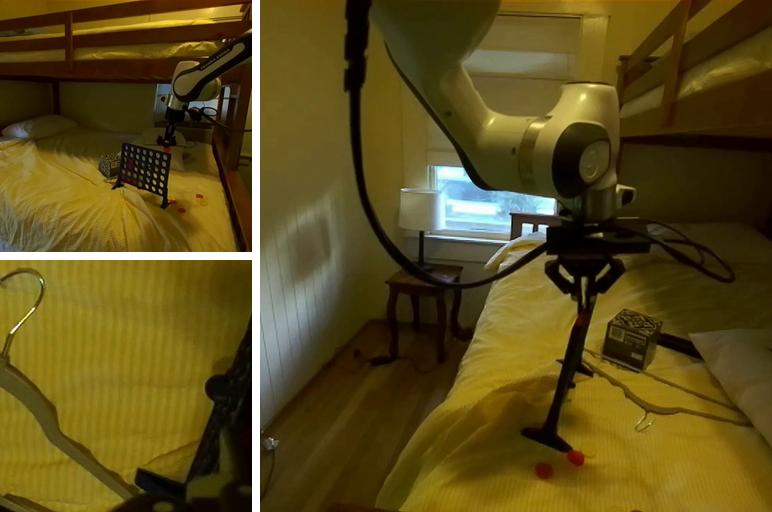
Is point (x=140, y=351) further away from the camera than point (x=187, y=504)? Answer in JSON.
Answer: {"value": true}
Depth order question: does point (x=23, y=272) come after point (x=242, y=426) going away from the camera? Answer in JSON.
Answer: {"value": true}
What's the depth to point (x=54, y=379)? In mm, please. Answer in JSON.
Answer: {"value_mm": 487}
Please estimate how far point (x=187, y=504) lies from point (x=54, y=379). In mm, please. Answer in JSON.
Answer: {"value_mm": 374}
